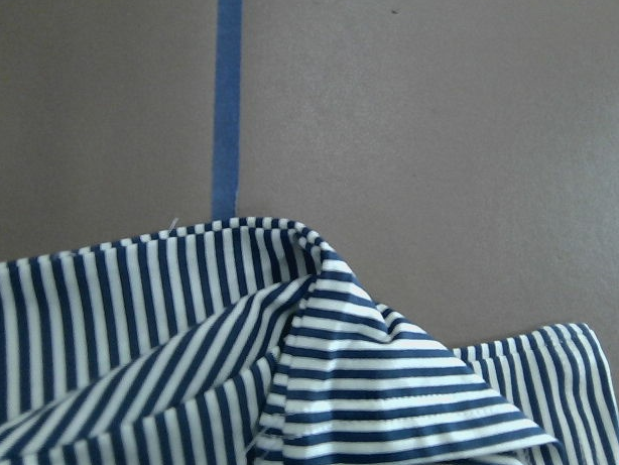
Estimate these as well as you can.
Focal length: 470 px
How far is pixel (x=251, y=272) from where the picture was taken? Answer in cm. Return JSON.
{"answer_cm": 16.8}
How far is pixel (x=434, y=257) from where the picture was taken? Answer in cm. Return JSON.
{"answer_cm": 19.2}
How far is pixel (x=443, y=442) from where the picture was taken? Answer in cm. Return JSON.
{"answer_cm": 16.2}
